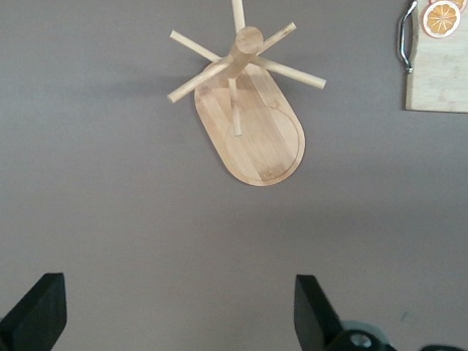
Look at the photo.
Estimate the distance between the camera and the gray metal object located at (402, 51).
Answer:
631 mm.
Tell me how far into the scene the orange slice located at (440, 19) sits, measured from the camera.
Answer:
613 mm.
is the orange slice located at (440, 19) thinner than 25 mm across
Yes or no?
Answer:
No.
